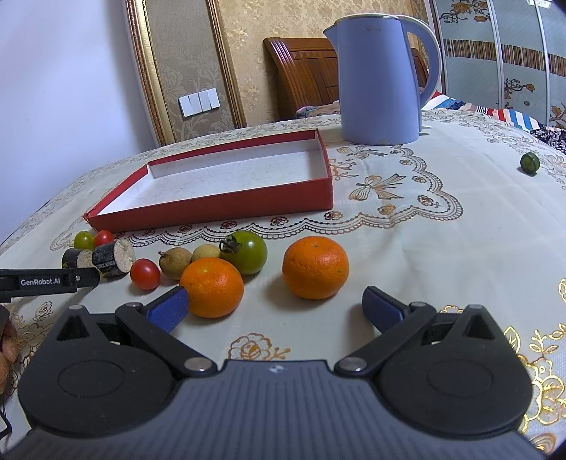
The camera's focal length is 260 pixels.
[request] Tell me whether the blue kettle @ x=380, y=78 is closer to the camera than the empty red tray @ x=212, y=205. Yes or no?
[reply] no
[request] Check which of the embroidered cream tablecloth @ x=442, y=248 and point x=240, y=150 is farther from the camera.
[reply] point x=240, y=150
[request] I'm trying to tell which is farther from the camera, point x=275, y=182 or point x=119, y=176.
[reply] point x=119, y=176
